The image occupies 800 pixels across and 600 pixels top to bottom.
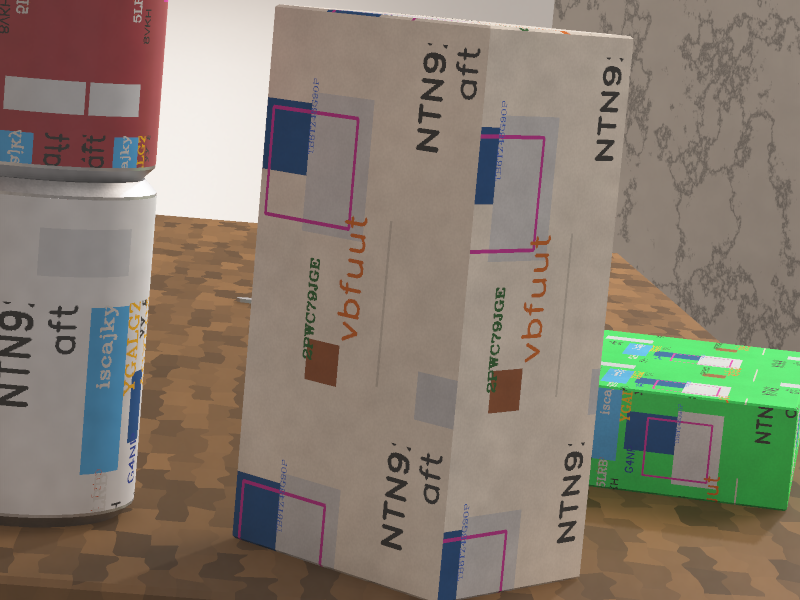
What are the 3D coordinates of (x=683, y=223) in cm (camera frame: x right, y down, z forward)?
(67.6, -18.3, 565.8)

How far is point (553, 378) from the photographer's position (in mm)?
721

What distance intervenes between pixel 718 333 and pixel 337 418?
4.848 metres

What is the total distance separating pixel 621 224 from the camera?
5.914m

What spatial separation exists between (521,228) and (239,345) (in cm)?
46.9

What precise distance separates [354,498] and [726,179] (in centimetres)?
485.0

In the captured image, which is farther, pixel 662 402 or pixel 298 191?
pixel 662 402

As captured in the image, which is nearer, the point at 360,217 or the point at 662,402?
the point at 360,217

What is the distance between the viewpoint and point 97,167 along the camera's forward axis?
737mm

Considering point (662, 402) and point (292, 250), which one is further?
point (662, 402)

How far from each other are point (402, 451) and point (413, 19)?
128mm

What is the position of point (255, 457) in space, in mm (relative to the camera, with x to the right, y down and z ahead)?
(-46, 50, 750)

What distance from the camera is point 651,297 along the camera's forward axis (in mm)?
1493

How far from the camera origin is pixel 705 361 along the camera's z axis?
3.182 ft

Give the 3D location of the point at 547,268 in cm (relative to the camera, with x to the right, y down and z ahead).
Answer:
(4.4, -0.9, 71.1)

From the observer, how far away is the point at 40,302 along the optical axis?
2.413ft

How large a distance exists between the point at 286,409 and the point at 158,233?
878mm

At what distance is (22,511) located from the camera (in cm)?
74.4

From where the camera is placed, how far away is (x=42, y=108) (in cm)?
72.8

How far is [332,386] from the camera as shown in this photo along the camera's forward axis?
0.725 meters

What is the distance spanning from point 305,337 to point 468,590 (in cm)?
9.3
